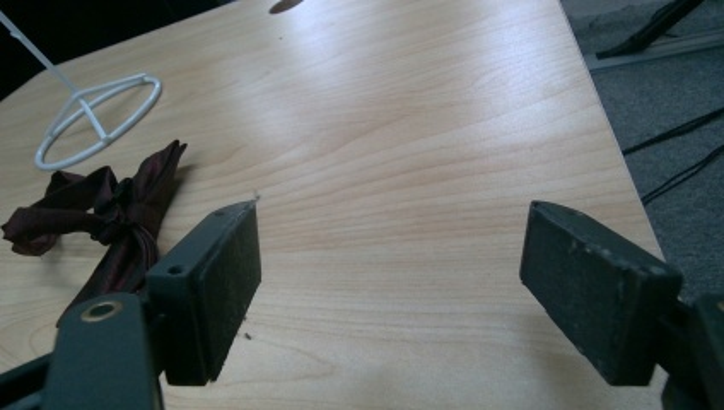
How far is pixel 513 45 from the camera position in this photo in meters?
0.21

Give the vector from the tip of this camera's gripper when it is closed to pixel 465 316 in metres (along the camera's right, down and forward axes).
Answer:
(0.025, 0.030, 0.008)

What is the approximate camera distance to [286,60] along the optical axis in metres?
0.31

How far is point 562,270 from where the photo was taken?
0.265ft

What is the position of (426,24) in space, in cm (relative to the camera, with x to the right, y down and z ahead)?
(4.6, -12.7, 26.2)

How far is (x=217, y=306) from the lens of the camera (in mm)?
74

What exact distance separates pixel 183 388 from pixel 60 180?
21.4cm

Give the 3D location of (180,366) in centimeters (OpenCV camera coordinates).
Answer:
(-3.4, 3.0, 6.9)

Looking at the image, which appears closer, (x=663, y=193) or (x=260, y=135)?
(x=260, y=135)

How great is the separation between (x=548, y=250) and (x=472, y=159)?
84 millimetres

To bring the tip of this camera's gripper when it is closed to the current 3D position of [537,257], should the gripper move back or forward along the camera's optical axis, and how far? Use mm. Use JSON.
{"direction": "back", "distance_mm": 23}

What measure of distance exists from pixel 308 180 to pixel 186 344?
13.1 centimetres

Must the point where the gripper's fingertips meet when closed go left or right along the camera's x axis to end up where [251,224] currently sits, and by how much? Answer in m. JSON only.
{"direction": "left", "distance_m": 0.038}

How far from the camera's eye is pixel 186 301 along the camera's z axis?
0.215ft

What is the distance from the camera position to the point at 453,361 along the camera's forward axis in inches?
4.45

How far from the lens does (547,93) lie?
0.17 meters

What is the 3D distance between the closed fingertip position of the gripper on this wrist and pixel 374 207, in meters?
0.05

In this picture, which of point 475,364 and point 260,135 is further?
point 260,135

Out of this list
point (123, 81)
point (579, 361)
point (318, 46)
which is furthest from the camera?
point (123, 81)

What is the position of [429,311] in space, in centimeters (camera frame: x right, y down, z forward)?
(2.3, 3.6, 12.6)

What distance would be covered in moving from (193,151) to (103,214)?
0.07 meters

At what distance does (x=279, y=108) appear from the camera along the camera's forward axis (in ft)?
0.84

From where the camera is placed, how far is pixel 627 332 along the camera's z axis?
0.07m

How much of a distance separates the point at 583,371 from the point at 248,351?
11.1cm

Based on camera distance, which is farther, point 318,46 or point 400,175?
point 318,46

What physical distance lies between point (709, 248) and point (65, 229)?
1090 millimetres

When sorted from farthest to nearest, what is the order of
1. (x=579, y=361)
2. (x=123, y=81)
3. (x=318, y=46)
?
(x=123, y=81), (x=318, y=46), (x=579, y=361)
